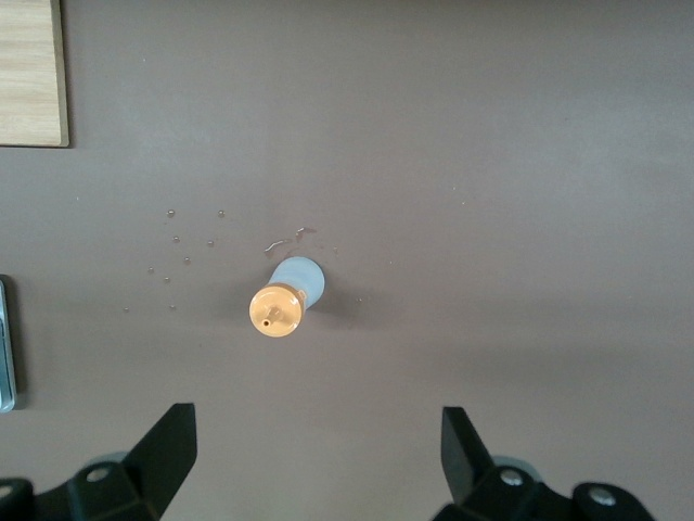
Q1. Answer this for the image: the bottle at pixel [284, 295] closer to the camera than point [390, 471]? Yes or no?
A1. Yes

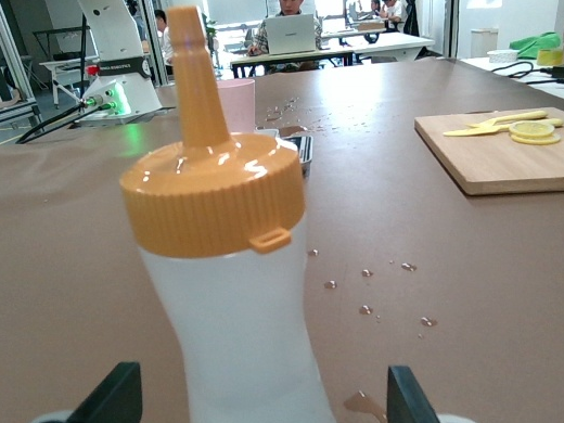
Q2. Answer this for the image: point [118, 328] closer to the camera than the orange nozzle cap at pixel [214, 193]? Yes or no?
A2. No

